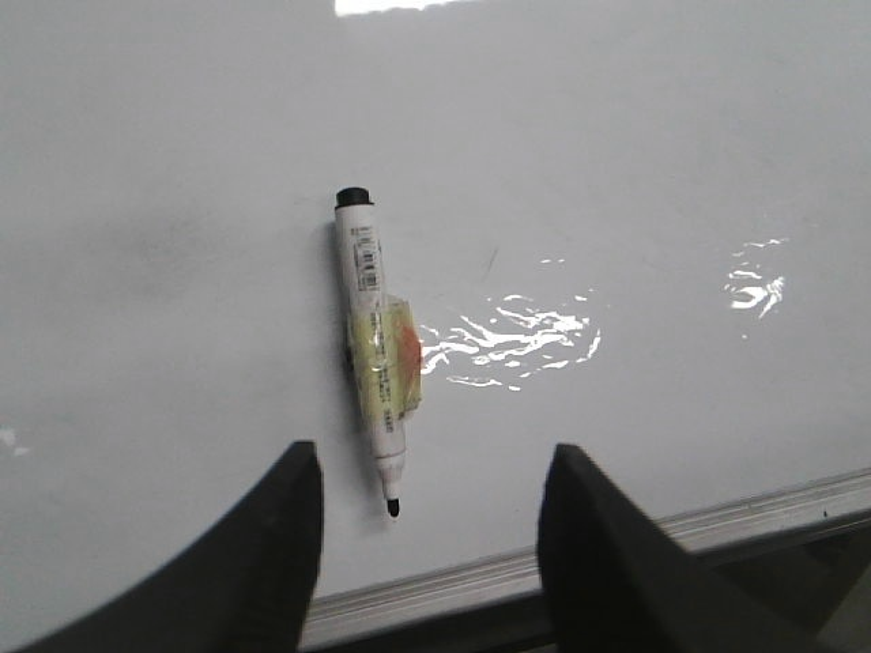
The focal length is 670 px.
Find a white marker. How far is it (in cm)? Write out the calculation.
Pixel: (372, 327)
Edges: (358, 188), (403, 464)
Apparent span = sqrt((403 - 358)**2 + (464 - 188)**2) = 280 px
True span ~ 10.9 cm
Depth = focal length * true span / apparent span = 670 * 10.9 / 280 = 26.1 cm
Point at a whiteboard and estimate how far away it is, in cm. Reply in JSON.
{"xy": [655, 162], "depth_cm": 30.3}
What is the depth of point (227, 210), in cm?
27.3
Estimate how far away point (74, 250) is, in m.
0.264
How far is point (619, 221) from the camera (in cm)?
30.0
